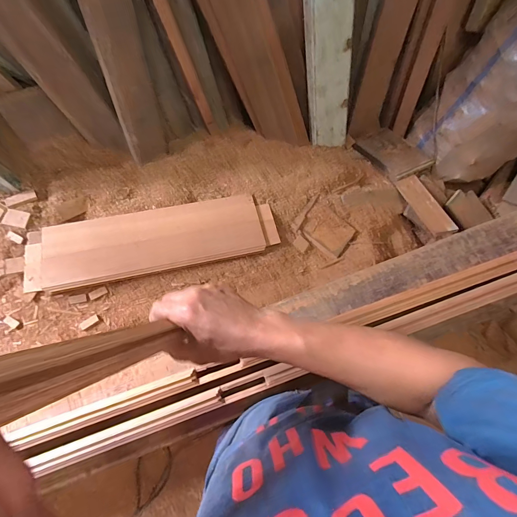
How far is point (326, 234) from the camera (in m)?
1.052
